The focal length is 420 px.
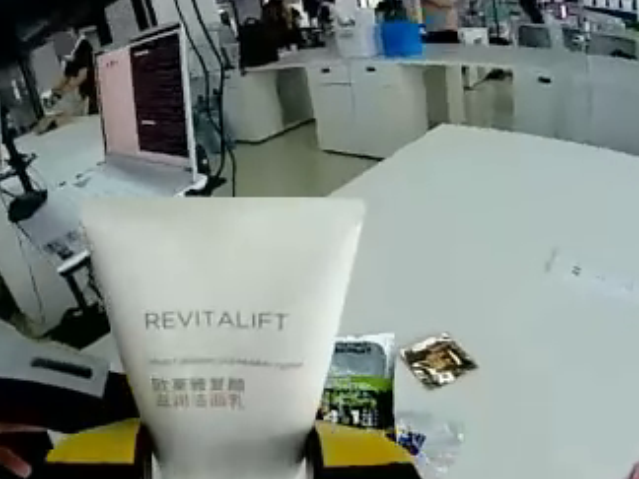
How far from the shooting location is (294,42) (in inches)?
160.15

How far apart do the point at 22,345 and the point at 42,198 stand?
674mm

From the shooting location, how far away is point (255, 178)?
304.5 centimetres

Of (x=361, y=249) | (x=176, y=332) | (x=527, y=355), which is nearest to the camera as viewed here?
(x=176, y=332)

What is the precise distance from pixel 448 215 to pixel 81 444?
0.667 metres

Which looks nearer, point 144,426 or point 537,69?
point 144,426

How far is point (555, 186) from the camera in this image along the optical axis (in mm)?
724

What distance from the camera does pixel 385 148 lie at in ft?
9.556

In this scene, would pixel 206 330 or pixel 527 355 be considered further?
pixel 527 355

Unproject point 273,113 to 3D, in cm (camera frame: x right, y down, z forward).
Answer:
(-40.5, -117.9, 374.0)

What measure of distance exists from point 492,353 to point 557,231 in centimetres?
29.3

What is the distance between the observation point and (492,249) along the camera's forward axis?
0.578m

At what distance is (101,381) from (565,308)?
49.7 cm

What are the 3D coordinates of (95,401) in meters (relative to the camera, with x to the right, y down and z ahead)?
(-0.087, 0.066, 0.139)

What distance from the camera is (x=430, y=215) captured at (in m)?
0.689

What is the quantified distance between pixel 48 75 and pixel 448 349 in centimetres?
442.3

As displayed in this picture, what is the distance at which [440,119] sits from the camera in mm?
3100

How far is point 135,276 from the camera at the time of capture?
82 millimetres

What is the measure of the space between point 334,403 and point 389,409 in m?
0.054

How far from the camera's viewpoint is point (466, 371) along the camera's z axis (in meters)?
0.397

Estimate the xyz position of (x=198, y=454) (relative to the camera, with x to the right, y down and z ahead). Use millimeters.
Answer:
(-31, 59, 98)

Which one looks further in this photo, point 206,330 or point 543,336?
point 543,336

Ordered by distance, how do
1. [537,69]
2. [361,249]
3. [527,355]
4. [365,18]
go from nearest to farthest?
[527,355]
[361,249]
[537,69]
[365,18]
